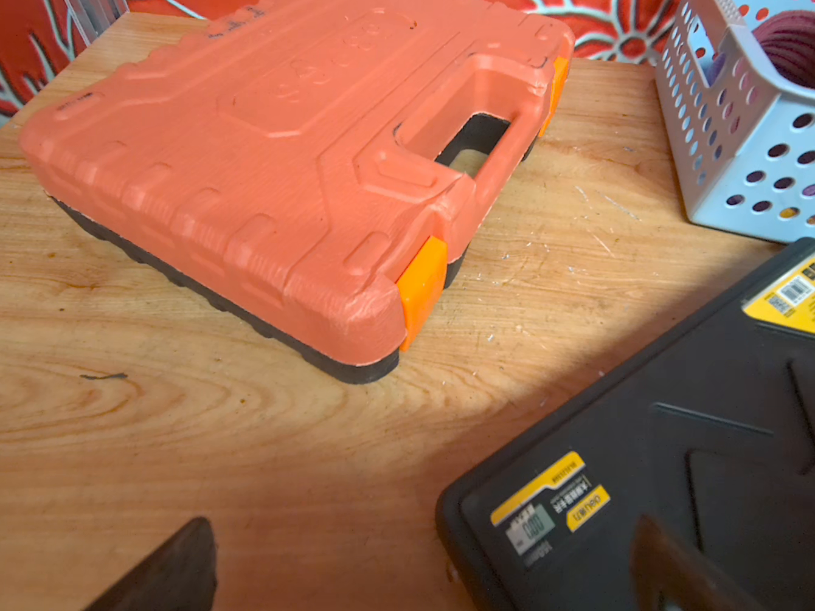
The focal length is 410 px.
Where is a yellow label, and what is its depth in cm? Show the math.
Pixel: (569, 464)
Edge pixels: (492, 524), (580, 457)
Apparent size = √((580 − 492)² + (524 − 457)²) = 111 px
Physical size ≈ 3.9 cm
Distance = focal length × physical size ÷ apparent size = 410 × 3.9 ÷ 111 = 14.4 cm
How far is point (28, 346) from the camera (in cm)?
17.5
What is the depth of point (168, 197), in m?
0.151
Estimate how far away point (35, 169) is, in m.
0.175
